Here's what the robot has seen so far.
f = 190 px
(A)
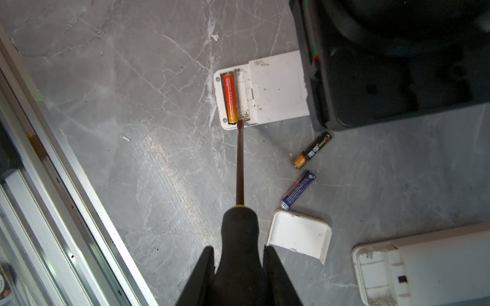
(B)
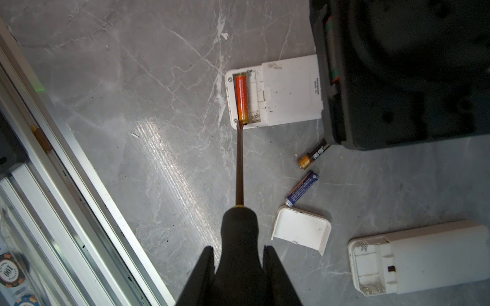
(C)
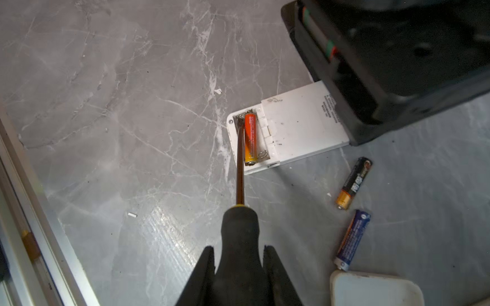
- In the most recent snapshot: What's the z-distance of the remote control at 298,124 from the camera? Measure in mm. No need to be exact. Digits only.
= 159
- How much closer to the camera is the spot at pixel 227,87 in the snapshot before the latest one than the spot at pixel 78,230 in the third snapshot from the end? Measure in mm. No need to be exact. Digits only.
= 29
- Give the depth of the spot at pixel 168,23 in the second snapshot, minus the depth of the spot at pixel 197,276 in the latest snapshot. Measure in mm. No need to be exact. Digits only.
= 122
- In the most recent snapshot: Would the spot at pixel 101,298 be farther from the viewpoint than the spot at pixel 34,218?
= no
